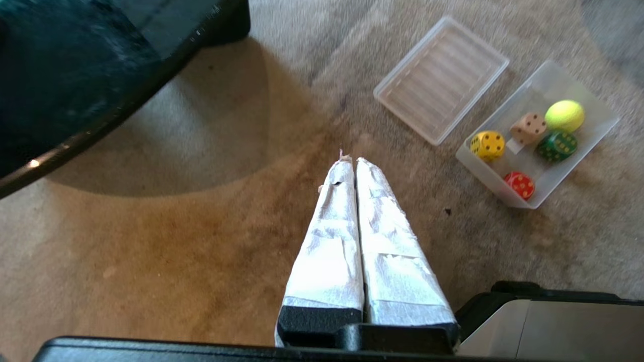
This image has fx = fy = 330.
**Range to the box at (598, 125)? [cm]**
65.4 cm.

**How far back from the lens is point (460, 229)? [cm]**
67.3 cm.

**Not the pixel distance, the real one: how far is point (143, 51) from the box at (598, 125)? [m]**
0.805 m.

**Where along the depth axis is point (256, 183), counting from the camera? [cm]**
69.6 cm.

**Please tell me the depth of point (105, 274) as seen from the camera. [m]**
0.663 m.

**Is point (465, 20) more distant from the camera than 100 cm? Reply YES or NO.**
NO.

